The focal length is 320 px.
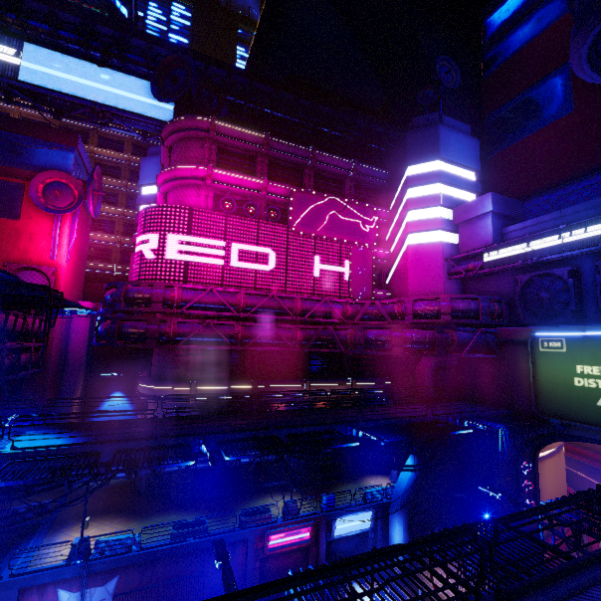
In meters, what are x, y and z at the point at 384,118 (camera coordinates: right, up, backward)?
(17.68, 38.17, -66.68)

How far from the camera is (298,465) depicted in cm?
2929

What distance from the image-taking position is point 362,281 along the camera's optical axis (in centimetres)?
3238

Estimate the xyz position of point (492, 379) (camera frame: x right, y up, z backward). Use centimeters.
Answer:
(1515, -624, -2514)

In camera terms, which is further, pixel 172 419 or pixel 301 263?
pixel 301 263

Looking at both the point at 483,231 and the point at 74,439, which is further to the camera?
the point at 483,231

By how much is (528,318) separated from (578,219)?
8067 millimetres

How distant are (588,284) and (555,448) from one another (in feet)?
61.0

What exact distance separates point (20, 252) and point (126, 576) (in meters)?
27.5

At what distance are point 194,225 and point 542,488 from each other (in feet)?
123

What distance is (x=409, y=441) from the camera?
21.6 metres

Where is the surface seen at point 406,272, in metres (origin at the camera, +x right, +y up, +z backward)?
(10.91, 2.93, -32.70)

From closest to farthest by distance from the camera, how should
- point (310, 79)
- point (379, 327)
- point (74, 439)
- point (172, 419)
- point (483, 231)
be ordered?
point (74, 439) → point (172, 419) → point (379, 327) → point (483, 231) → point (310, 79)

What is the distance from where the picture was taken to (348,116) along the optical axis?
41.3m

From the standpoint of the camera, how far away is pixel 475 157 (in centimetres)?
3485

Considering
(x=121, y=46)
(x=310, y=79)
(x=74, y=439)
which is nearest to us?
(x=74, y=439)

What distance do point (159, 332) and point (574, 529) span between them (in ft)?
75.2

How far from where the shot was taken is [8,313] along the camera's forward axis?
21.0 metres

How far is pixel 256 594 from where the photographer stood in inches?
145

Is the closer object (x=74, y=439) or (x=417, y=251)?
(x=74, y=439)

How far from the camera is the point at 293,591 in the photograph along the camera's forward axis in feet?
19.2

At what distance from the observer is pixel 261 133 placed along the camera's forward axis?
100ft

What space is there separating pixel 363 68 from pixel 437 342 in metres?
58.8
